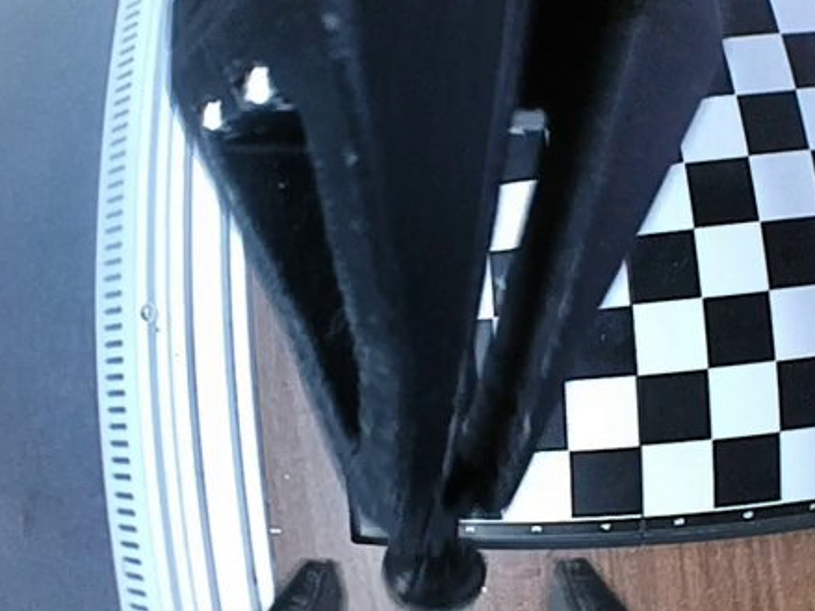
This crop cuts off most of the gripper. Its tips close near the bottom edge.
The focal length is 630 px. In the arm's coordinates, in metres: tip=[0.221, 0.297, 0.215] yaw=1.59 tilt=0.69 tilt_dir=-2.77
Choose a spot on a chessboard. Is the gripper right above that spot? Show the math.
Chessboard: pixel (745, 389)
Going straight down, the gripper lands at: (444, 592)
Offset right in the picture ≈ 0.085 m
Offset up in the picture ≈ 0.030 m
Picture right, in the arm's axes = (cos(yaw), sin(yaw)) = (cos(1.59), sin(1.59)) = (-0.019, 1.000)
Picture up, in the arm's axes = (-sin(yaw), cos(yaw)) = (-1.000, -0.019)
Move = offset right × picture right + offset up × picture up = 0.085 × (-0.019, 1.000) + 0.030 × (-1.000, -0.019) = (-0.032, 0.084) m
New position = tip + move = (0.221, 0.297) + (-0.032, 0.084) = (0.189, 0.381) m
Length of the move = √((-0.032)² + 0.084²) = 0.090 m
Lined up (within 0.02 m)? 0.090 ≥ 0.02, so no
